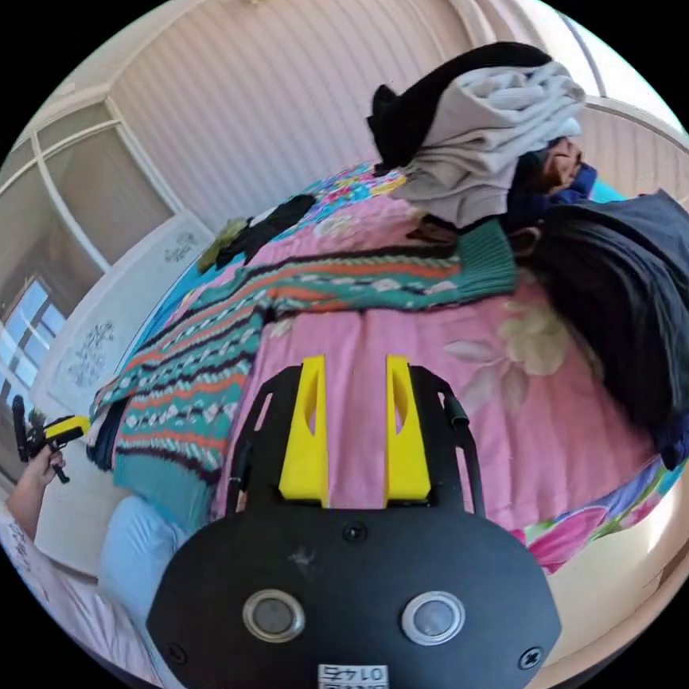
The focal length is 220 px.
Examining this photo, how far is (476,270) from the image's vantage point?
28.6cm

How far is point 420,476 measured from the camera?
5.9cm

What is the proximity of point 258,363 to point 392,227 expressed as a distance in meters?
0.434

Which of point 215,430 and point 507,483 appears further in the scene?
point 215,430

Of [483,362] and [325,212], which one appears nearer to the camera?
[483,362]

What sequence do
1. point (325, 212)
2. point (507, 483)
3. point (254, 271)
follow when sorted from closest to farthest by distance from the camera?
point (507, 483) < point (254, 271) < point (325, 212)

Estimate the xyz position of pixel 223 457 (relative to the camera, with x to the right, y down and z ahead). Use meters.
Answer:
(-0.190, 0.171, 0.289)

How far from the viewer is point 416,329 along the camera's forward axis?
29.4 cm

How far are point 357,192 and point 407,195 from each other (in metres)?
0.633

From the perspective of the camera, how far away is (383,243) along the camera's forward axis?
46.7 centimetres

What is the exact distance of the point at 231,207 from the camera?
5.672ft

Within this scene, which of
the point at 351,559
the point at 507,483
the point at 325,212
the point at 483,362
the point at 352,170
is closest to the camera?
the point at 351,559

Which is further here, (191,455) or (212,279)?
(212,279)

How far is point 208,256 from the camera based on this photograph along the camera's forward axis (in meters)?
1.293

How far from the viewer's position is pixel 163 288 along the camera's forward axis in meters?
1.354

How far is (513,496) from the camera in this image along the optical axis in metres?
0.134

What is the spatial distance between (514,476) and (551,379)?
112mm

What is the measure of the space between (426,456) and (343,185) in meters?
1.387

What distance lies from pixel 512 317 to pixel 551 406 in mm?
125

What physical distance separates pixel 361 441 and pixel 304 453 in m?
0.180

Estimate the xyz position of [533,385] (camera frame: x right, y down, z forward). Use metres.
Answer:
(0.199, 0.041, 0.181)

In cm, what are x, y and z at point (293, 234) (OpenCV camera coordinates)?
(-20.8, -44.0, 82.6)

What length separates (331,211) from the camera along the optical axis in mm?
847
